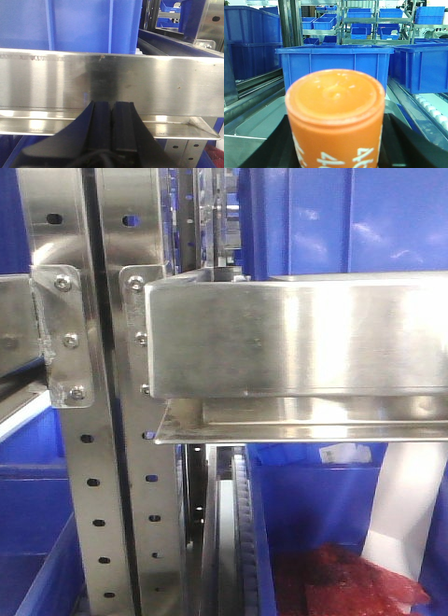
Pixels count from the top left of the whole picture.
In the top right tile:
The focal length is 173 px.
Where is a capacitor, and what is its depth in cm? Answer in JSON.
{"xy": [335, 105], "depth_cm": 7.4}
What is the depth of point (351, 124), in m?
0.066
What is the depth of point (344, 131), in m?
0.066
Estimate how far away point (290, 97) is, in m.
0.080
